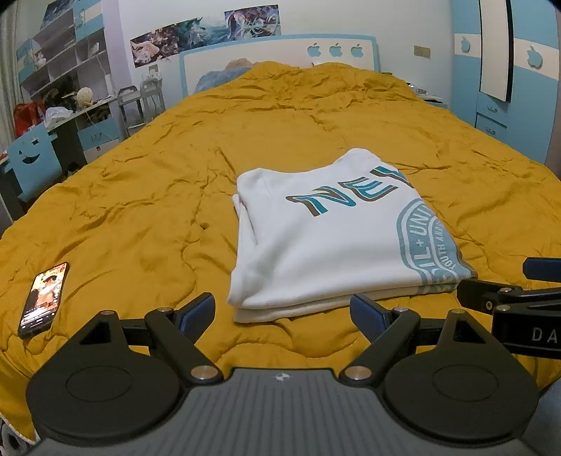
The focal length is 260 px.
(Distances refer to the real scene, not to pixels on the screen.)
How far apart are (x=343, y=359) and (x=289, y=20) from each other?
215.5 cm

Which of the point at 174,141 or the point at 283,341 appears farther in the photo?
the point at 174,141

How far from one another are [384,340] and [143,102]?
214.2 centimetres

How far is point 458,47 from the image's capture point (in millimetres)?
1354

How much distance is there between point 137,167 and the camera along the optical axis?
2.009 ft

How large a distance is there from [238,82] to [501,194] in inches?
56.71

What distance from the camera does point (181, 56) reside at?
63.72 inches

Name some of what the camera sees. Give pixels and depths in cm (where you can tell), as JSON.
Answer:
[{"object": "white T-shirt", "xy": [316, 246], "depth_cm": 24.2}, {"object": "phone", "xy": [44, 298]}]

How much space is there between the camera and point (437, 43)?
143.5 cm

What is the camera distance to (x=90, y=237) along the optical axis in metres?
0.359

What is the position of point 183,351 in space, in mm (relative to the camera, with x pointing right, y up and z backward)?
(-29, -35, -69)

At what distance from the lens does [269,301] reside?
205mm

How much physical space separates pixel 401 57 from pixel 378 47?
0.731ft

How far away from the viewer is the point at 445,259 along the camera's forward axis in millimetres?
216

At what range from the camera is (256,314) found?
206mm

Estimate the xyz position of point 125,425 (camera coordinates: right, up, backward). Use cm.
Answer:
(-3.3, -4.0, -3.6)

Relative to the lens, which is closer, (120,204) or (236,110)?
(120,204)

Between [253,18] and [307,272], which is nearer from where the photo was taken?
[307,272]
